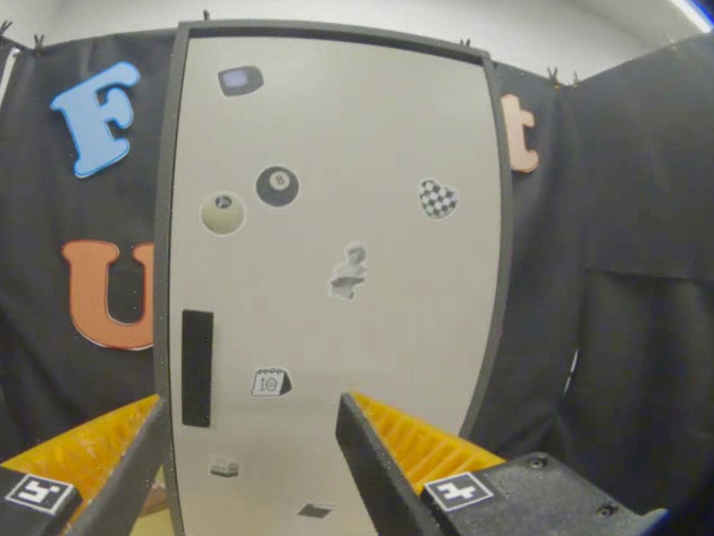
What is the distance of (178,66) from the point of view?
30.8cm

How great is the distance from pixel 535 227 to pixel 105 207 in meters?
1.240

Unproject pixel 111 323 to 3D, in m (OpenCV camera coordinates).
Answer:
(-0.528, 0.145, 0.680)

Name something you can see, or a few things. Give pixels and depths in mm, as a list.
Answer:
- tall pale-grey shoe cabinet (335, 286): 355 mm
- narrow black vertical handle (196, 368): 329 mm

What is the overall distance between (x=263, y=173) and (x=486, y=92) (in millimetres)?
302

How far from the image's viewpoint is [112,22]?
0.766 m

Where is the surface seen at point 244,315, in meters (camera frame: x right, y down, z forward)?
(-0.104, 0.051, 0.336)

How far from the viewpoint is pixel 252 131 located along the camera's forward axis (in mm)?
330

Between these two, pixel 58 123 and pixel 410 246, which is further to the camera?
pixel 58 123

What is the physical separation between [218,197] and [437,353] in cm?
29.0

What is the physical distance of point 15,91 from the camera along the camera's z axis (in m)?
0.594

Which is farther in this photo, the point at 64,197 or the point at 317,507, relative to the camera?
the point at 64,197

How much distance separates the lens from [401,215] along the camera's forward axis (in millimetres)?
369

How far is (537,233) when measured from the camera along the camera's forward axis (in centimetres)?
113.1

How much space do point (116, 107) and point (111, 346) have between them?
683 mm

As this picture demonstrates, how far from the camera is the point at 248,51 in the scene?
1.069 feet

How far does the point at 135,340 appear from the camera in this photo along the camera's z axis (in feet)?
2.276

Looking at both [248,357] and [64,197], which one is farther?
[64,197]
